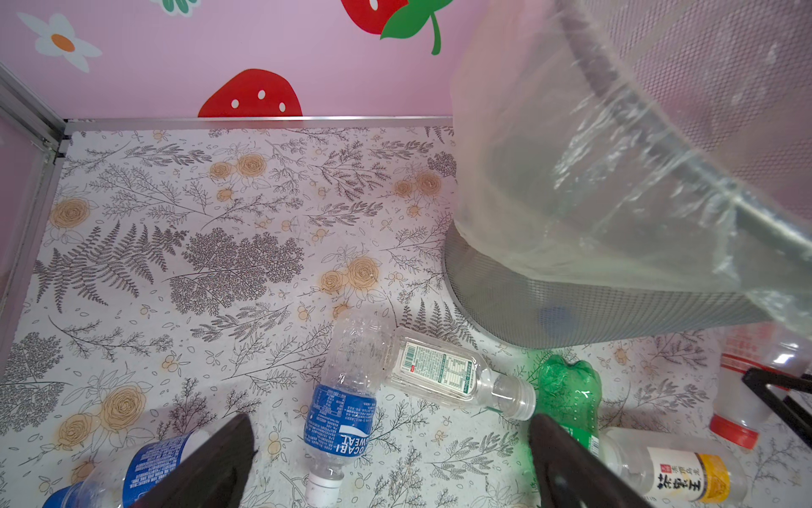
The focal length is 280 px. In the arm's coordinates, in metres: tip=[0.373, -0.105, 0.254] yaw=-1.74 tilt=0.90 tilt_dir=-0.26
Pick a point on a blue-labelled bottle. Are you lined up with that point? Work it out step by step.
Blue-labelled bottle: pixel (353, 371)
Going straight down, the gripper lands at: (369, 415)
Error right in the image: about -0.017 m
Error up in the image: about 0.038 m
Image right, in the arm's axes = (cos(yaw), sin(yaw)) = (cos(-1.74), sin(-1.74)) = (-0.168, -0.986)
Image up, in the arm's axes = (-sin(yaw), cos(yaw)) = (0.986, -0.168)
Move = error right * image right + error up * image up = -0.017 * (-0.168, -0.986) + 0.038 * (0.986, -0.168) = (0.040, 0.010) m
Goal = tip + move = (0.373, -0.105) + (0.040, 0.010) = (0.413, -0.095) m
Distance to move = sqrt(0.040^2 + 0.010^2) = 0.041 m
Lined up (within 0.02 m)? 0.041 >= 0.02, so no
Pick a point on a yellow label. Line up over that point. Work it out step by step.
Yellow label: pixel (717, 491)
Going straight down, the gripper lands at: (369, 415)
Error right in the image: about 0.351 m
Error up in the image: about -0.068 m
Image right, in the arm's axes = (cos(yaw), sin(yaw)) = (cos(-1.74), sin(-1.74)) = (-0.168, -0.986)
Image up, in the arm's axes = (-sin(yaw), cos(yaw)) = (0.986, -0.168)
Move = error right * image right + error up * image up = 0.351 * (-0.168, -0.986) + (-0.068) * (0.986, -0.168) = (-0.126, -0.335) m
Goal = tip + move = (0.373, -0.105) + (-0.126, -0.335) = (0.247, -0.440) m
Distance to move = sqrt((-0.126)^2 + (-0.335)^2) = 0.358 m
Lined up to begin with (within 0.02 m)? 0.358 >= 0.02, so no
